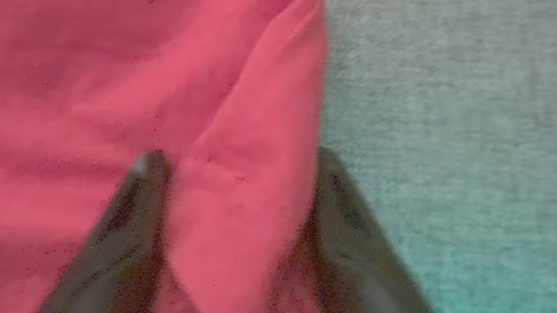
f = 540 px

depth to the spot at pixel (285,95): 10 cm
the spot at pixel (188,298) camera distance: 9 cm
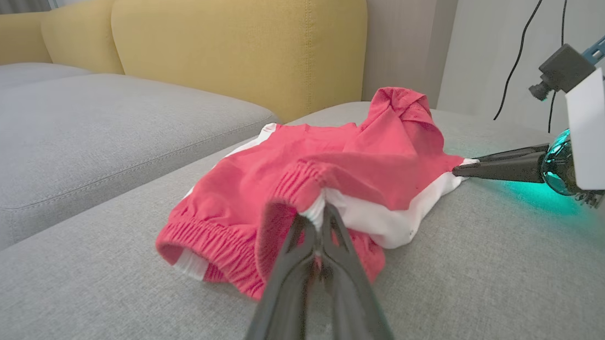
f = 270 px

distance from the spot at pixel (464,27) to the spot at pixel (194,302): 112 cm
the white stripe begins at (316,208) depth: 9 cm
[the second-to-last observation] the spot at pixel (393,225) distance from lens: 10 cm
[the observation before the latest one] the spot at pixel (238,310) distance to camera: 8 cm
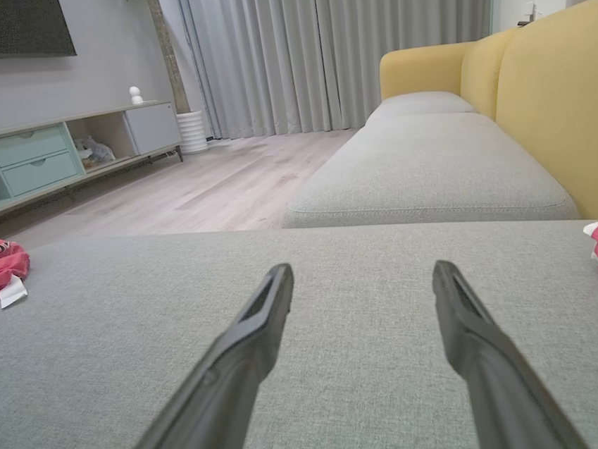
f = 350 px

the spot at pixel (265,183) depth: 218 cm
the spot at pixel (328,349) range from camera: 24 cm
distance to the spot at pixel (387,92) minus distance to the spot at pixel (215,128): -141 cm
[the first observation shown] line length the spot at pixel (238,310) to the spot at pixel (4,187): 5 cm
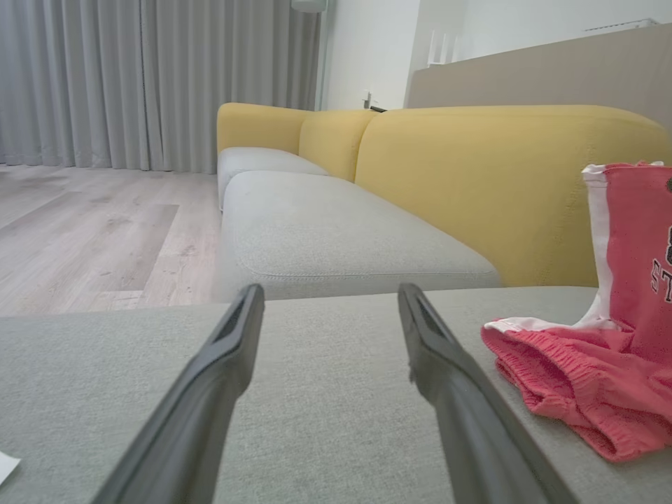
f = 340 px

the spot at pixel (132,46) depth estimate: 290 cm
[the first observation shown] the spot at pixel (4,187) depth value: 10 cm
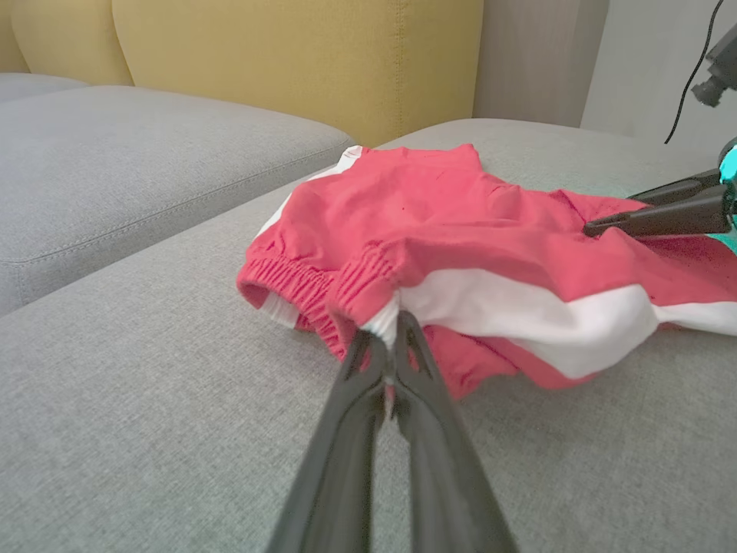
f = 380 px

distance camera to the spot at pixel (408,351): 9 cm
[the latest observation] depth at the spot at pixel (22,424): 16 cm
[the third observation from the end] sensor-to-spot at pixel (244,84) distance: 387 cm
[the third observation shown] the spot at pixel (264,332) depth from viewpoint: 8 cm
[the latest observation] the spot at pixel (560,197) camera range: 29 cm
